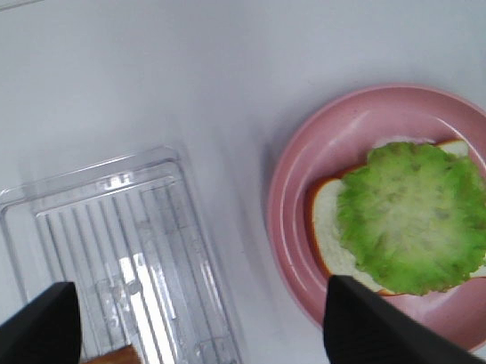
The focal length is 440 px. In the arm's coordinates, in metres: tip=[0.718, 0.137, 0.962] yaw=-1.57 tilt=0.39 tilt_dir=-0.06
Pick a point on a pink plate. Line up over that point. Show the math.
Pink plate: at (364, 119)
Spot straight below the gripper: (185, 240)
Error right in the picture ~ 0.141 m
Error up in the picture ~ 0.101 m
Picture right, in the arm's axes = (cos(yaw), sin(yaw)) = (cos(-1.57), sin(-1.57)) = (0.001, -1.000)
Picture up, in the arm's axes = (-sin(yaw), cos(yaw)) = (1.000, 0.001)
Move = error right * picture right + error up * picture up = 0.141 * (0.001, -1.000) + 0.101 * (1.000, 0.001) = (0.101, -0.141) m
Target = tip + move = (0.718, 0.137) + (0.101, -0.141) = (0.819, -0.004) m
Length of the move = sqrt(0.101**2 + (-0.141)**2) = 0.173 m
Lined up already (within 0.02 m)? 0.173 >= 0.02, so no
